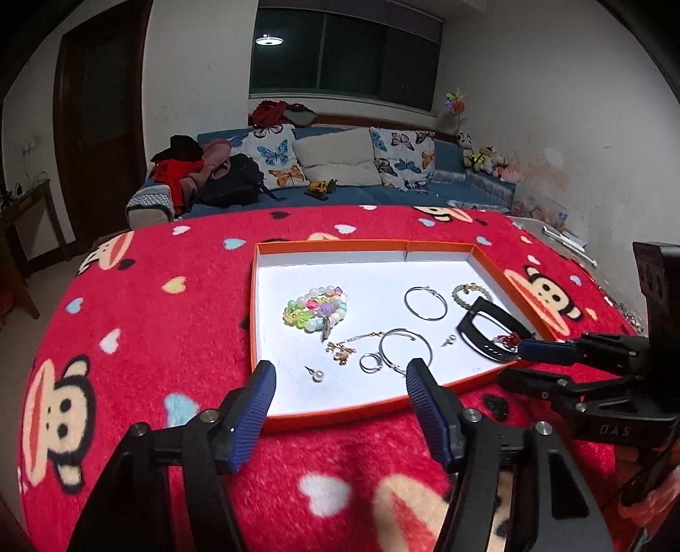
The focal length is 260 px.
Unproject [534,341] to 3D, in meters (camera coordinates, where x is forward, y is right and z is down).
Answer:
(0.171, 0.160, 0.038)

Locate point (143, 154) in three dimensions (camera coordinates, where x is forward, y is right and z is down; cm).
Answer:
(124.7, -139.4, -99.4)

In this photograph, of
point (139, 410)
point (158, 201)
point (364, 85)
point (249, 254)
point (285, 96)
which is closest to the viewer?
point (139, 410)

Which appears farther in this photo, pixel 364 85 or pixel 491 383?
pixel 364 85

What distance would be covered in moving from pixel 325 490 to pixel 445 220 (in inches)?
18.89

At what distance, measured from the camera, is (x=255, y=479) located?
5.02 inches

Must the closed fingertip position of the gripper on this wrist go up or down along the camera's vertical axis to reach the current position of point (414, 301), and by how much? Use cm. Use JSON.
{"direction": "up", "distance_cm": 2.8}

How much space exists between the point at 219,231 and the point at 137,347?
0.720ft

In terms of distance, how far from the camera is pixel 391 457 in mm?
149

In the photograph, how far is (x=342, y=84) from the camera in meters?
1.981

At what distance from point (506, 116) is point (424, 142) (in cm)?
93.2

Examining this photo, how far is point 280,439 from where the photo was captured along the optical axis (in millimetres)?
152

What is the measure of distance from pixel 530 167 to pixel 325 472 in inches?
95.90

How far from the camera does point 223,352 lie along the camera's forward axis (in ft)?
0.653

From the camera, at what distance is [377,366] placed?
8.06 inches

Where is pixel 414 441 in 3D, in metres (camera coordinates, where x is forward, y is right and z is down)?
(0.158, 0.051, 0.103)

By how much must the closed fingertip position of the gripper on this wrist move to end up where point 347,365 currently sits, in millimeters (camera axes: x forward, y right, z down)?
(72, 6, 21)

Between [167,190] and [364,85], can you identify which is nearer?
[167,190]

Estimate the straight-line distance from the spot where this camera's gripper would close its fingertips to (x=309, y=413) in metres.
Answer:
0.039

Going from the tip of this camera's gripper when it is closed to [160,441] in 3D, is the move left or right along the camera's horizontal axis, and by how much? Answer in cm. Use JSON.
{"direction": "left", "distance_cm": 5.9}

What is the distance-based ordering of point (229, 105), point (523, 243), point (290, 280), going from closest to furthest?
point (290, 280) < point (523, 243) < point (229, 105)

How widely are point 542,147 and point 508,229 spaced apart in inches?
73.24

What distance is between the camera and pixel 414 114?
2.270 meters

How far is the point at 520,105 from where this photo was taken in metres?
1.395

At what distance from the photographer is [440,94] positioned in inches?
85.03

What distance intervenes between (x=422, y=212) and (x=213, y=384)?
1.523 feet
